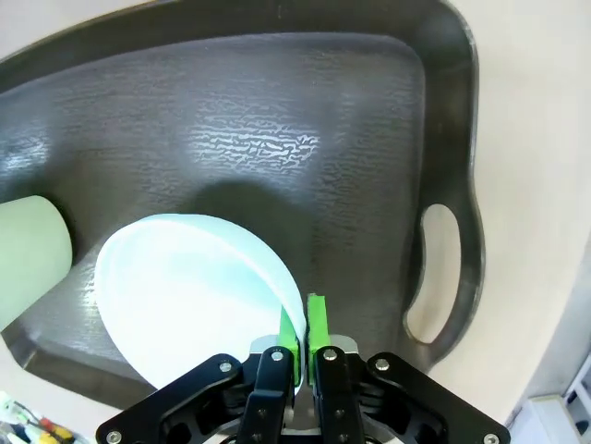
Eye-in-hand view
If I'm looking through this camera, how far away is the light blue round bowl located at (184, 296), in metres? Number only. 0.160
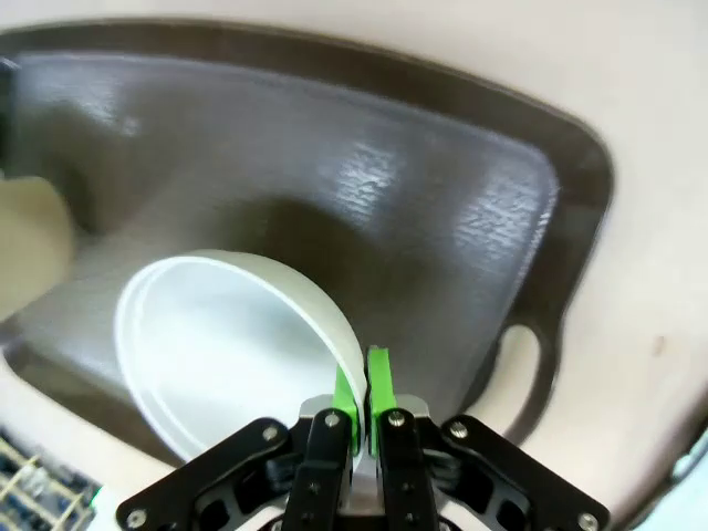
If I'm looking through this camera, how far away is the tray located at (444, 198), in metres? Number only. 0.184
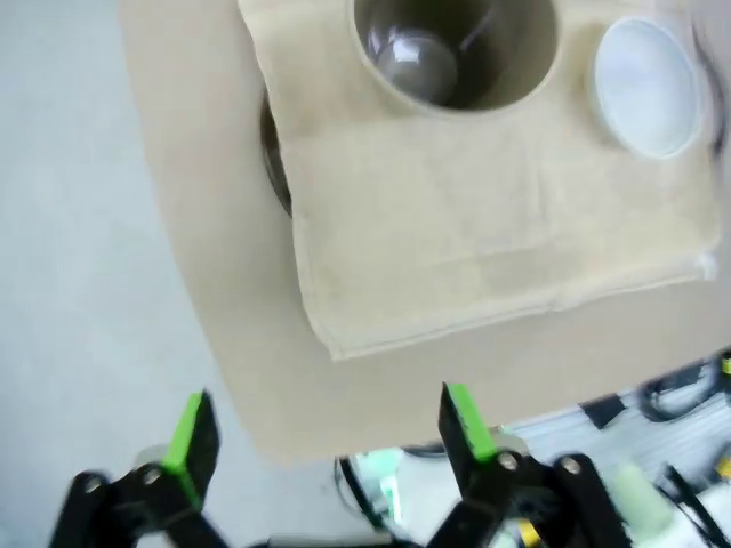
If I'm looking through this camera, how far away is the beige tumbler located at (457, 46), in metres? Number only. 0.264
